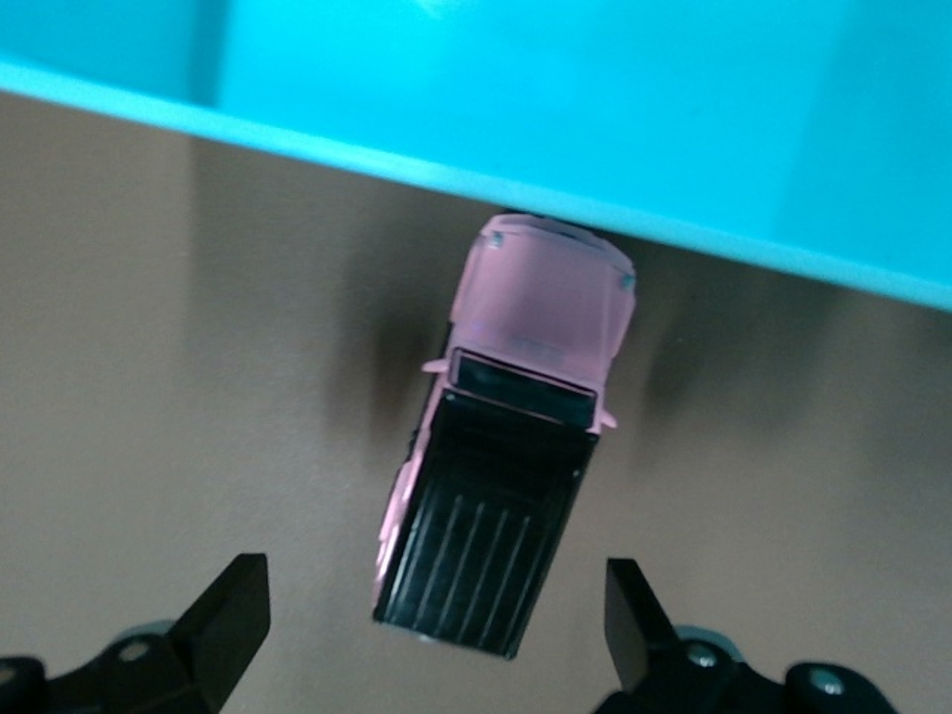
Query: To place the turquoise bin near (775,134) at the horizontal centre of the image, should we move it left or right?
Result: left
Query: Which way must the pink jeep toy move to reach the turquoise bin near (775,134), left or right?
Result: right
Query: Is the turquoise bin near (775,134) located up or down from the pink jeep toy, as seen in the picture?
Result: up
